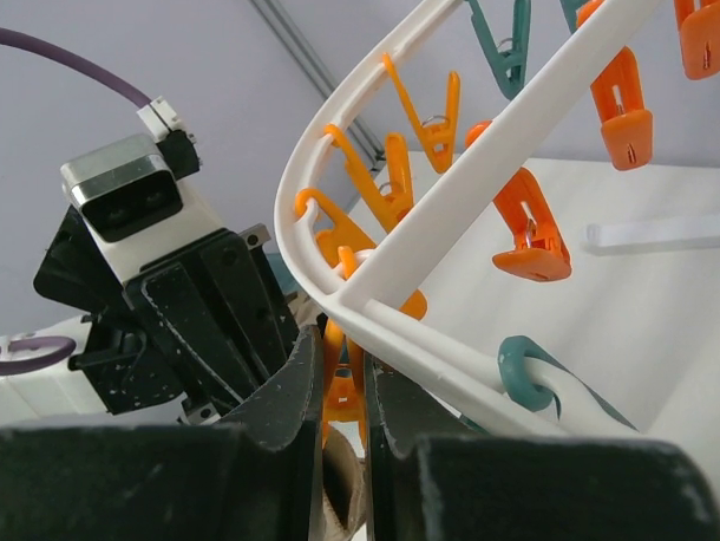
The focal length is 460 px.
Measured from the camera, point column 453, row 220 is 121 mm away.
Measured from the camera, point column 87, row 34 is 644 mm away.
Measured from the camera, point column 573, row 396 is 93 mm away.
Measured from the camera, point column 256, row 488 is 34 mm away.
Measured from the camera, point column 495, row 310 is 561 mm away.
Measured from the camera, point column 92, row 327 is 322 mm away.
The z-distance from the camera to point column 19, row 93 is 616 mm.
